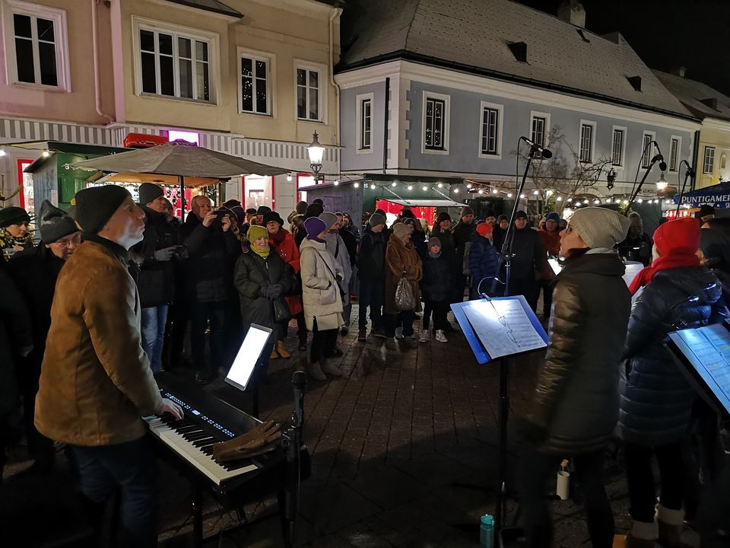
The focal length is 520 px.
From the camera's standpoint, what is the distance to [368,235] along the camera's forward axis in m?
8.15

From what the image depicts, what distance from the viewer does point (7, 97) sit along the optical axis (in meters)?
13.0

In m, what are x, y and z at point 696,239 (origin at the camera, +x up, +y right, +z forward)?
(0.21, 2.02, 3.19)

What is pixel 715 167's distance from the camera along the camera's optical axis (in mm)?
32375

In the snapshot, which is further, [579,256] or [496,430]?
[496,430]

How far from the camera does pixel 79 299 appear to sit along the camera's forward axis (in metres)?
2.38

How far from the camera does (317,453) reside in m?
4.61

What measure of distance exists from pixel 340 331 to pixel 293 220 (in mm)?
2064

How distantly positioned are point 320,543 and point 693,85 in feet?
146

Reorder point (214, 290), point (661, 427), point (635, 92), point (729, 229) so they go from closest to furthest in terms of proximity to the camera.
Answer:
point (661, 427)
point (729, 229)
point (214, 290)
point (635, 92)

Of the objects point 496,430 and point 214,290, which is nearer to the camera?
point 496,430

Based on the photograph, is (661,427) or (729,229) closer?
(661,427)

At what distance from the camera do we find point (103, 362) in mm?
2420

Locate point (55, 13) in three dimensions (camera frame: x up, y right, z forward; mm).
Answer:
(6670, -7916, 13430)

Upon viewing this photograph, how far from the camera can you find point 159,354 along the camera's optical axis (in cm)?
602

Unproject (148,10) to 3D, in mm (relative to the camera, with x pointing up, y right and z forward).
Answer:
(7171, -5888, 14273)

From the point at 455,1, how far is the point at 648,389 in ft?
73.0

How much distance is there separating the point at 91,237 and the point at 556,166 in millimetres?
23626

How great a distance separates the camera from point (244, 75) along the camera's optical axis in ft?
55.6

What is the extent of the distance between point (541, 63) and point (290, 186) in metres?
13.5

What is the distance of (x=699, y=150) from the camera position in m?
31.2

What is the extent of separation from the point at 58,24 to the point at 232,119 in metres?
5.01

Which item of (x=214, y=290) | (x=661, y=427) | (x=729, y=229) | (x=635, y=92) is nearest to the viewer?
(x=661, y=427)
